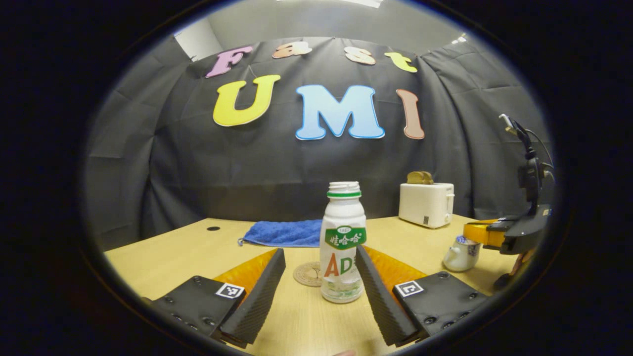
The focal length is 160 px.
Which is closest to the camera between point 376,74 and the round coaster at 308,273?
Weighing point 376,74 against the round coaster at 308,273 for camera distance, the nearer is the round coaster at 308,273.
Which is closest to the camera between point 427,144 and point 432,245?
Weighing point 427,144 against point 432,245 for camera distance, the nearer is point 432,245.
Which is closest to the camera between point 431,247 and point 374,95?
Weighing point 431,247 against point 374,95 for camera distance, the nearer is point 431,247.
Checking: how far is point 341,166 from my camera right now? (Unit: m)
The z-distance from the camera to point 341,166 is 0.609 m.
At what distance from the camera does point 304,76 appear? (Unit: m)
From the lens, point 304,76 is about 0.611 m away.
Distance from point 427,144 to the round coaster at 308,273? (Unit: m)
Measured in 3D, the distance from the round coaster at 308,273 to point 427,144 is 0.771 m.
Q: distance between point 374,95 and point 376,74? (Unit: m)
The vector from point 374,95 to point 376,74 has a length of 0.183 m.
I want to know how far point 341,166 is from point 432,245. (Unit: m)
The vector from point 341,166 to point 432,245 has a length of 0.453 m.
